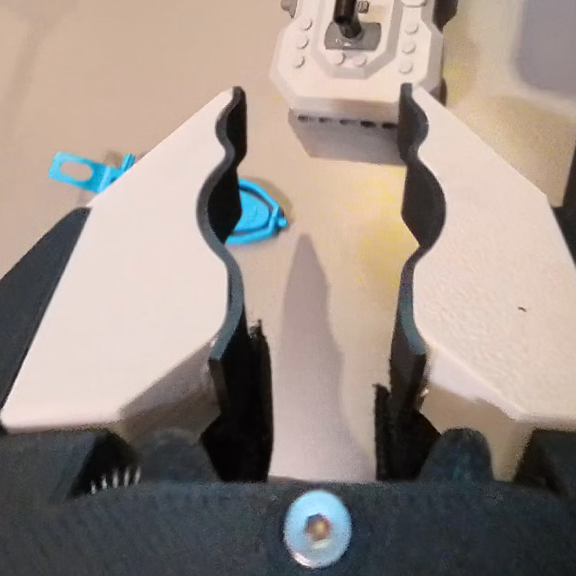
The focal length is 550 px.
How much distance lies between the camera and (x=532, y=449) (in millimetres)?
66

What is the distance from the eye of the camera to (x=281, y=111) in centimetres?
22.5

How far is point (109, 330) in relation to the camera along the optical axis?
0.077 metres

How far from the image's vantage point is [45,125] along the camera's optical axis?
256mm

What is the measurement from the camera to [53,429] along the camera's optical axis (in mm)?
69

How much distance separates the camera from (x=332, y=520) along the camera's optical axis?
5.8cm

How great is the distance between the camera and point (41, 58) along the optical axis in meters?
0.263

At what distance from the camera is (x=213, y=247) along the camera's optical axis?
0.095m

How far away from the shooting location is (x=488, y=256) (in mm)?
83

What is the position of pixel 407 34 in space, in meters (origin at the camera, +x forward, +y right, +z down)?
(0.178, 0.043, -0.092)
